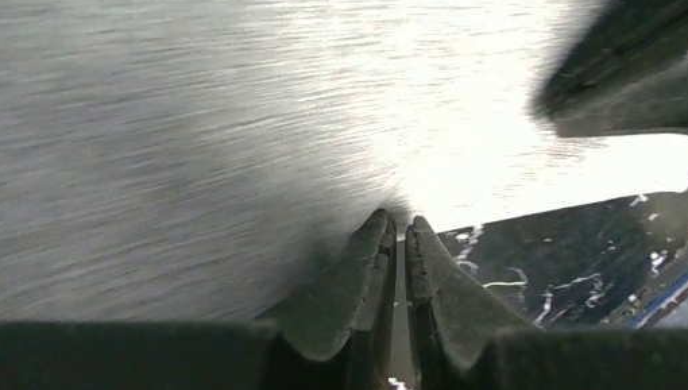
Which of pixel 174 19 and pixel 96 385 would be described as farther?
pixel 174 19

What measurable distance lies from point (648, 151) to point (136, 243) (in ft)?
0.552

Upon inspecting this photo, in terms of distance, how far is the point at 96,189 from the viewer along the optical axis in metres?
0.098

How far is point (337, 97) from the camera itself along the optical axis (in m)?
0.109

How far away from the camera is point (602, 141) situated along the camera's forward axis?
0.571 ft

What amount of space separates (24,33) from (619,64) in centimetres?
11.3

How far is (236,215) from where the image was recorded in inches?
4.66

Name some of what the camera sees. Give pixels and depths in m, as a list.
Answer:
- napkin [115,65]: 0.085 m

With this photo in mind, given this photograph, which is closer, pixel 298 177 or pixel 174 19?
pixel 174 19

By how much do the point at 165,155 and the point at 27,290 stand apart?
3.4 centimetres

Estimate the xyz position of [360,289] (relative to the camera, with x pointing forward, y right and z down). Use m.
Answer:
(0.095, 0.003, 0.015)

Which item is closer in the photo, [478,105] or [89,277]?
[89,277]

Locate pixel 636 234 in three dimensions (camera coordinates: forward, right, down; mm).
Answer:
(267, 140, 19)

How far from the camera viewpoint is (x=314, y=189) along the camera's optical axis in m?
0.124

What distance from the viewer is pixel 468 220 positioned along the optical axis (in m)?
0.166

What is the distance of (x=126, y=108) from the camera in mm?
91

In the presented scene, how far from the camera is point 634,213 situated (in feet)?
0.807

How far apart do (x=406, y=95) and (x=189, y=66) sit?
1.79 inches
